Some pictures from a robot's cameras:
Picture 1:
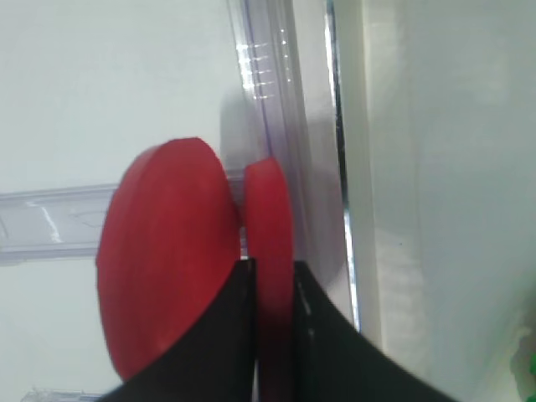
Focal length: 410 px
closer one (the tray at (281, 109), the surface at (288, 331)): The surface at (288, 331).
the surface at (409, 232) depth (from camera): 163 mm.
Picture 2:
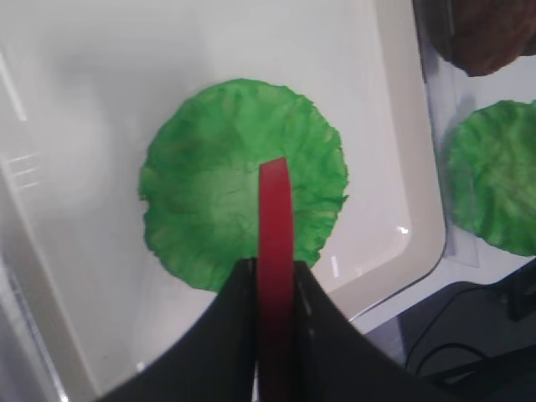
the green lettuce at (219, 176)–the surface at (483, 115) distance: 196 mm.
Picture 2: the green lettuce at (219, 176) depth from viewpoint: 217 mm.
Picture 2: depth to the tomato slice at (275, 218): 105 mm.
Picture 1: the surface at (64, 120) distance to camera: 176 mm.
